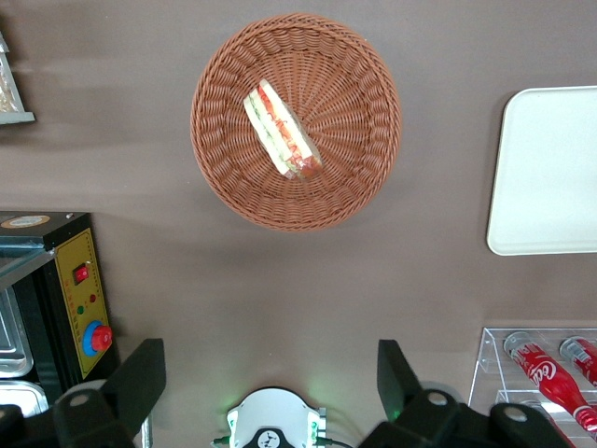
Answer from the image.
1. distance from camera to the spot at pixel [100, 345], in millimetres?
around 613 millimetres
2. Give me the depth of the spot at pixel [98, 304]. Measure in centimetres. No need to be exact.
around 62 centimetres
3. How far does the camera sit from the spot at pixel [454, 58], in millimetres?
around 520 millimetres
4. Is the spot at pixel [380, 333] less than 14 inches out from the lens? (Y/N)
N
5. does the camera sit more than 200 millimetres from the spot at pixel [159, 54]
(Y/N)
Y
